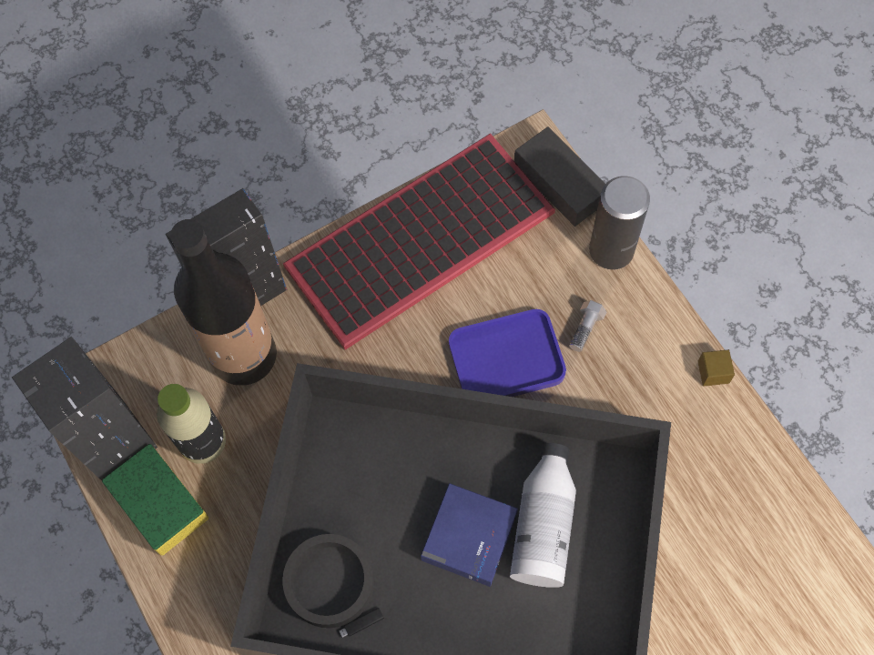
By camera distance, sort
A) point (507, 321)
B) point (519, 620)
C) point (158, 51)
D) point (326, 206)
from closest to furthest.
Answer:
point (519, 620) < point (507, 321) < point (326, 206) < point (158, 51)

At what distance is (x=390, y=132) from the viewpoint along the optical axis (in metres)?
2.443

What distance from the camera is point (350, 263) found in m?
1.377

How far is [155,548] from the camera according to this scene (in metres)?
1.230

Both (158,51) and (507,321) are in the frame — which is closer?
(507,321)

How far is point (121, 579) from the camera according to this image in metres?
2.098

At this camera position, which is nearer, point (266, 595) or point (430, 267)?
point (266, 595)

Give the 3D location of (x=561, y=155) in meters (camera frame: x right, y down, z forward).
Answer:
(0.148, -0.205, 1.404)

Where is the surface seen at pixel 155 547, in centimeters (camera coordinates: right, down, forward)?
(-29.4, 22.9, 123.0)

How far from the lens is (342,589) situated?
1243 mm

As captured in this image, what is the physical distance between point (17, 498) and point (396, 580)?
116.6 cm

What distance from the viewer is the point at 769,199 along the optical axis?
236.5 centimetres

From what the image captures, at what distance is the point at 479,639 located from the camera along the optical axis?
1220mm

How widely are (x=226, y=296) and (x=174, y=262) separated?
1.232 meters

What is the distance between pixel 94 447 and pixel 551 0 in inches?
67.02

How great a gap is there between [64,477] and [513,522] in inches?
46.85

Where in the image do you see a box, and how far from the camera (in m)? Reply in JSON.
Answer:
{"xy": [560, 176], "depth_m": 1.393}

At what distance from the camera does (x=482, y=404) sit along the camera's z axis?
1.251 m
